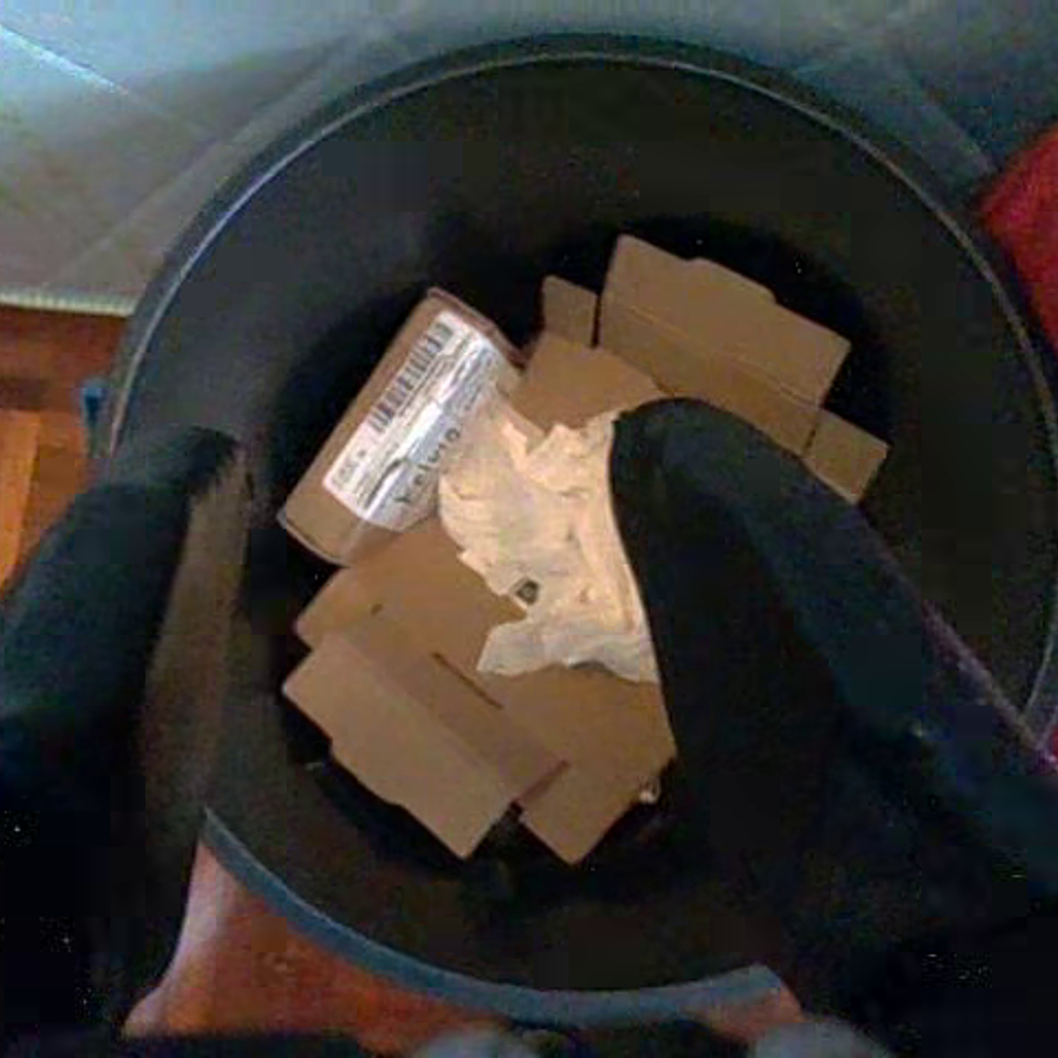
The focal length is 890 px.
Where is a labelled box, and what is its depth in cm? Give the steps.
Location: (397, 424)
Opposite edges: (322, 556), (483, 319)
Apparent size = √((483 - 322)² + (556 - 319)²) = 287 px
Actual size ≈ 12.4 cm
Depth = focal length · actual size / apparent size = 890 · 12.4 / 287 = 38.5 cm
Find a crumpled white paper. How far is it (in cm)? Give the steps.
Location: (541, 536)
Opposite edges: (521, 418), (558, 666)
Apparent size = √((558 - 521)² + (666 - 418)²) = 251 px
Actual size ≈ 10.7 cm
Depth = focal length · actual size / apparent size = 890 · 10.7 / 251 = 37.9 cm
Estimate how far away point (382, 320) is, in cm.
38.6
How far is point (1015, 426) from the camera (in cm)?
25.8
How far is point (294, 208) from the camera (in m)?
0.316
